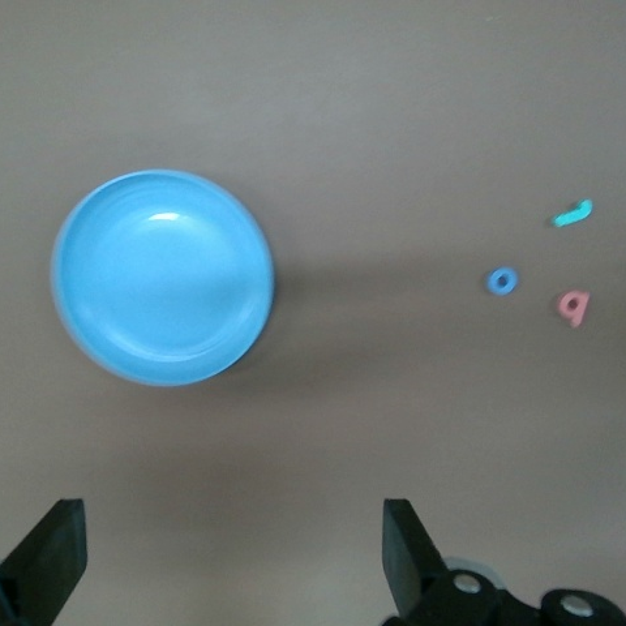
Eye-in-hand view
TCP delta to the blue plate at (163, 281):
8.8 cm left / 7.0 cm up / 31.8 cm forward
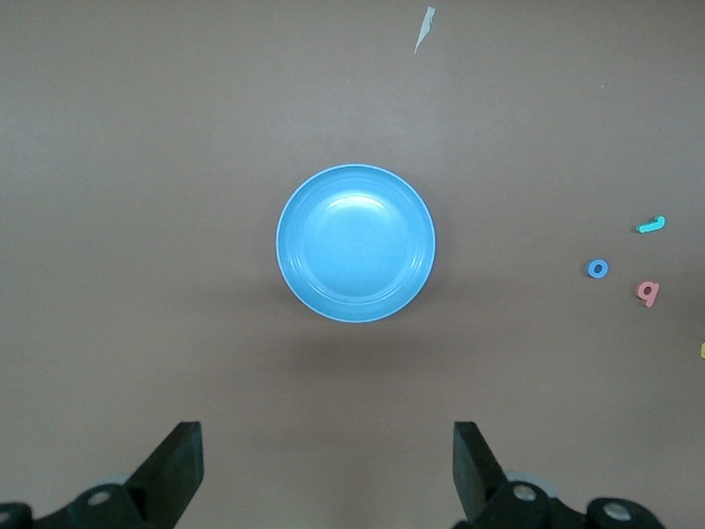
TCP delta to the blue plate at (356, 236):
1.0 cm right / 7.0 cm up / 38.9 cm forward
